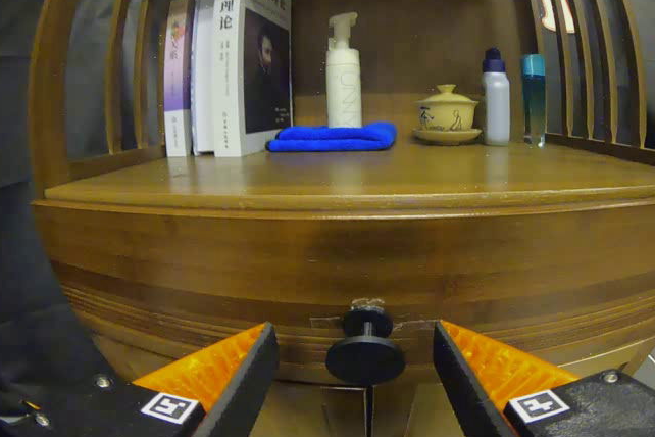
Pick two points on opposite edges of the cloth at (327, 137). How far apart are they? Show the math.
Actual size ~ 13.6 cm
Edge pixels: (270, 140), (394, 135)
Size in pixels = sqrt((394 - 270)**2 + (140 - 135)**2) = 124 px
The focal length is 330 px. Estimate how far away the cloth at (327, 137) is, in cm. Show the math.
Depth = focal length * actual size / size in pixels = 330 * 13.6 / 124 = 36.2 cm
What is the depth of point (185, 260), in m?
0.175
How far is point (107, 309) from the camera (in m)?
0.192
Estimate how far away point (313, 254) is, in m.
0.166
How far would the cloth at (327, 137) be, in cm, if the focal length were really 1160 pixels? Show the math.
Depth = focal length * actual size / size in pixels = 1160 * 13.6 / 124 = 127.2 cm
